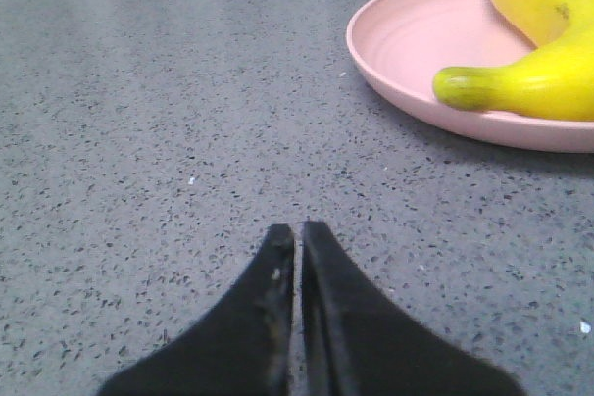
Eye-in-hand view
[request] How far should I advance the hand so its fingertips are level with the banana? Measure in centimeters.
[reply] roughly 16.1 centimeters
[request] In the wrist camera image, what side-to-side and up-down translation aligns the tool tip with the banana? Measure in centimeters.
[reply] right by 13.6 centimeters and up by 5.2 centimeters
